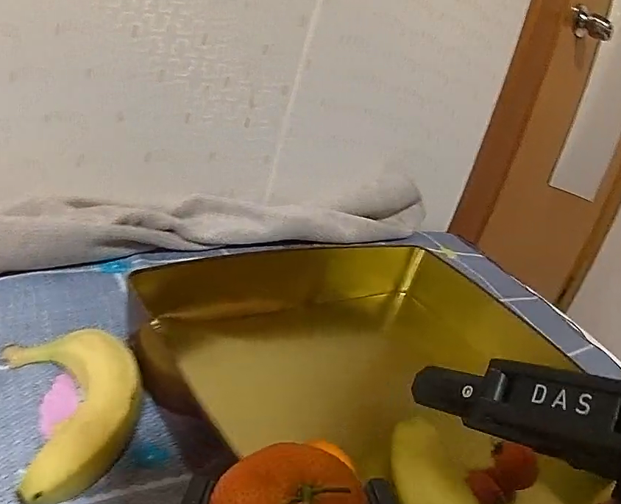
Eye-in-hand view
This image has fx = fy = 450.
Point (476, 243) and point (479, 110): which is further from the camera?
Point (476, 243) is further away.

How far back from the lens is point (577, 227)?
121 centimeters, roughly.

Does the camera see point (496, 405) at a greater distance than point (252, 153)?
Nope

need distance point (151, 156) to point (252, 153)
Estimated: 11 centimeters.

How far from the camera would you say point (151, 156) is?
It's 39 centimeters away.

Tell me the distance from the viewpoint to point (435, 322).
Roughly 41 centimeters from the viewpoint.

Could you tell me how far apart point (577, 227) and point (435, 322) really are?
Around 107 centimeters.

